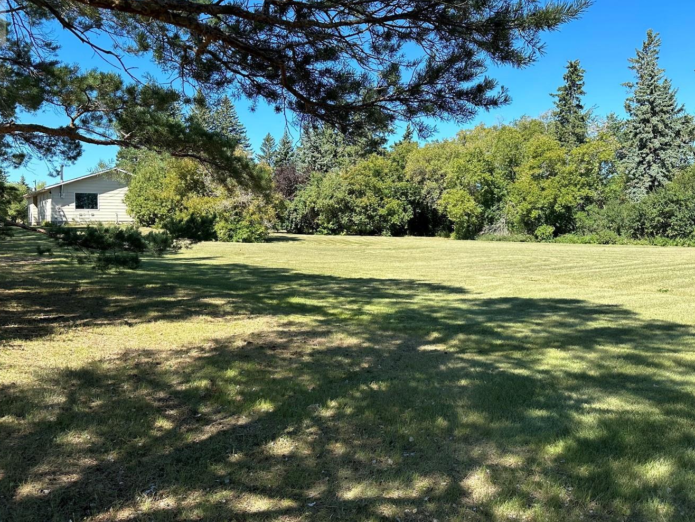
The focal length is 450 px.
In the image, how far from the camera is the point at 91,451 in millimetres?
2604

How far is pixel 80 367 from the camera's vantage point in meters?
3.95

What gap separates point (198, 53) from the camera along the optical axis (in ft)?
16.0

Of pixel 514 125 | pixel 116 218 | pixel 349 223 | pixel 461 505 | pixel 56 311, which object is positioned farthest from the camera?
pixel 514 125

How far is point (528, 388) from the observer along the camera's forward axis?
3.89 meters

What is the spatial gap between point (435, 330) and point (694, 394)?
109 inches

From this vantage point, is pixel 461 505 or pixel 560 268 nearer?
pixel 461 505

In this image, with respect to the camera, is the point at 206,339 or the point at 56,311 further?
the point at 56,311

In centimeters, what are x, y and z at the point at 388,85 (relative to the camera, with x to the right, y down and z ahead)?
(45, -194, 492)

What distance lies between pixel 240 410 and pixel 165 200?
23129mm

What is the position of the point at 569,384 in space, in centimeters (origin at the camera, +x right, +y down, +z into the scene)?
(194, 107, 404)

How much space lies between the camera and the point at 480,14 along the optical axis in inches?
149

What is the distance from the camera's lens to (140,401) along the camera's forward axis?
335cm

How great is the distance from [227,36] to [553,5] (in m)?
2.92

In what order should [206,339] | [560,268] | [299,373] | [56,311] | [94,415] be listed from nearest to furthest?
1. [94,415]
2. [299,373]
3. [206,339]
4. [56,311]
5. [560,268]

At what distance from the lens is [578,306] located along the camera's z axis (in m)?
7.88

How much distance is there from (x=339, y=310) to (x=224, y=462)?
15.3 feet

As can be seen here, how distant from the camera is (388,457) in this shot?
2714 mm

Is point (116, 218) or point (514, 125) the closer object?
point (116, 218)

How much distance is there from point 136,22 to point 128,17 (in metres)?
0.10

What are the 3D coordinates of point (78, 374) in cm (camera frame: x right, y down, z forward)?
(-231, 97, 379)

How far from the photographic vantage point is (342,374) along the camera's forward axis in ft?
13.7

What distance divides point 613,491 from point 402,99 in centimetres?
398
